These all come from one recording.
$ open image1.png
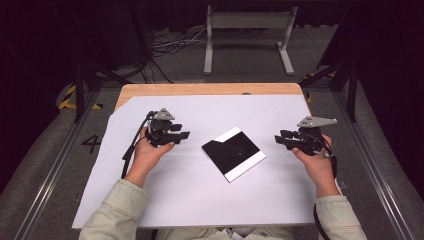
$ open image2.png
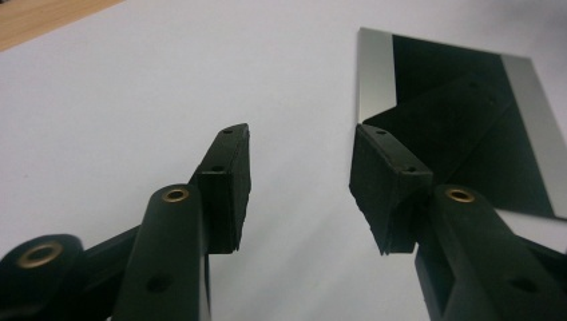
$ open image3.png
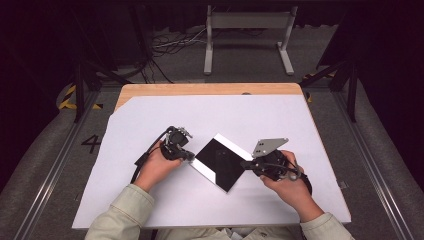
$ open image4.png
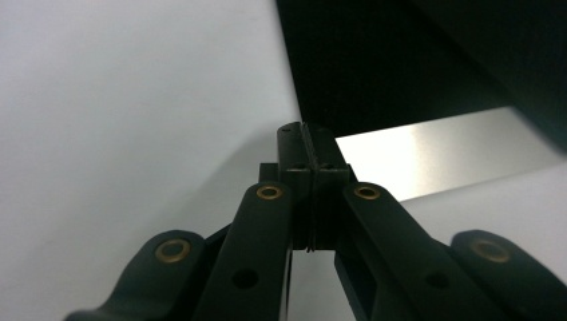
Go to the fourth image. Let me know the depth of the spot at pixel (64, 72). 10.0 centimeters
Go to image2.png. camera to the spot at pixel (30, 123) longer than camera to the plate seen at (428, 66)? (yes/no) no
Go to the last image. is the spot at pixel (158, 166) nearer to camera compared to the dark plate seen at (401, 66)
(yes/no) yes
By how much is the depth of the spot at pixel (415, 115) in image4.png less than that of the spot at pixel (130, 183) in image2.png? 5.2 centimeters
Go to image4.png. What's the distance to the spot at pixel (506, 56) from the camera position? 13.5 centimeters
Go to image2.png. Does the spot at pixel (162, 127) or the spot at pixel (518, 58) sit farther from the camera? the spot at pixel (518, 58)
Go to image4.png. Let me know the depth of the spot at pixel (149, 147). 10.2 centimeters
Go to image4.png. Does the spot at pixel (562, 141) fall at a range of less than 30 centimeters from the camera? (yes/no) yes
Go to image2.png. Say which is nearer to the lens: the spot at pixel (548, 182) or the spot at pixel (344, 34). the spot at pixel (548, 182)
